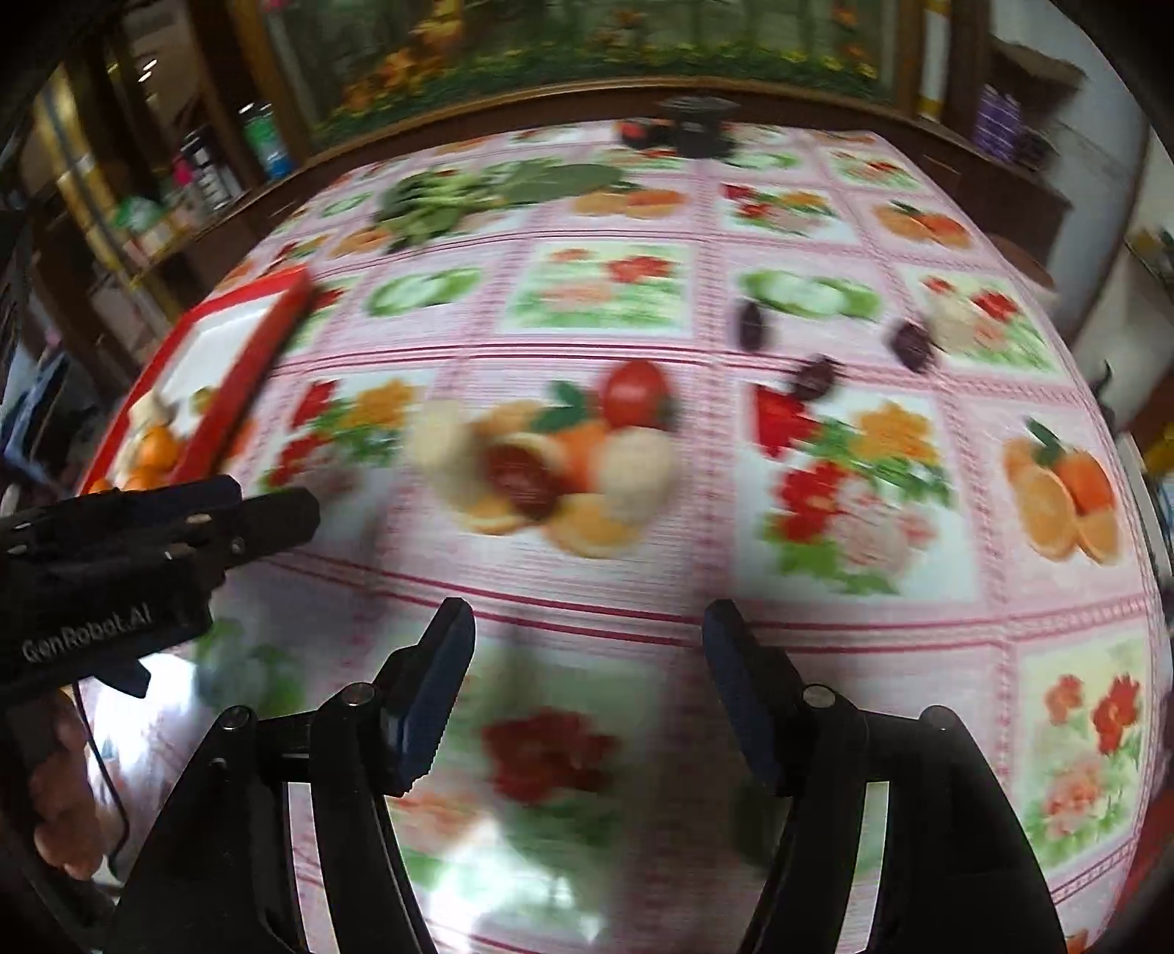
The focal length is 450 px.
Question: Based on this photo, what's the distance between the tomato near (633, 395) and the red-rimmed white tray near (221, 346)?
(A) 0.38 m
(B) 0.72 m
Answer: A

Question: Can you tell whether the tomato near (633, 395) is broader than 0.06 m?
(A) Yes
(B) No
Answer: B

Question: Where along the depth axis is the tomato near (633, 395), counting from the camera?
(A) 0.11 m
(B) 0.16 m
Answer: B

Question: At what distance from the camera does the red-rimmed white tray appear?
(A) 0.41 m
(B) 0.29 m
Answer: B

